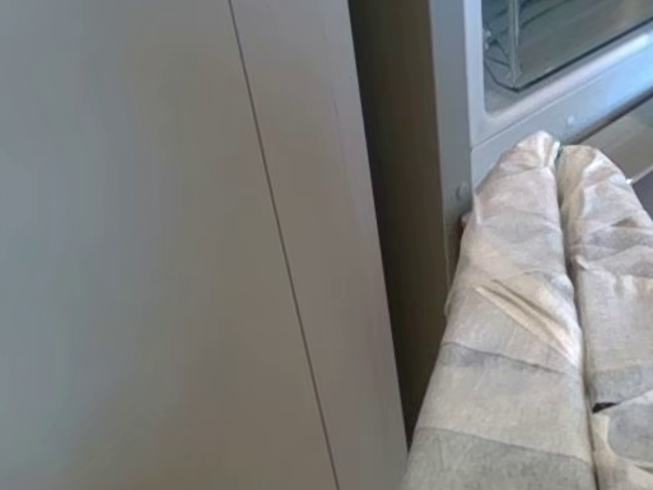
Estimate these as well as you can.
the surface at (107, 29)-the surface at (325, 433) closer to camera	the surface at (107, 29)
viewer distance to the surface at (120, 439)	50 cm
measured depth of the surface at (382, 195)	57 cm
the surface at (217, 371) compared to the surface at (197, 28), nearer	the surface at (197, 28)
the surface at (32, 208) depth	40 cm
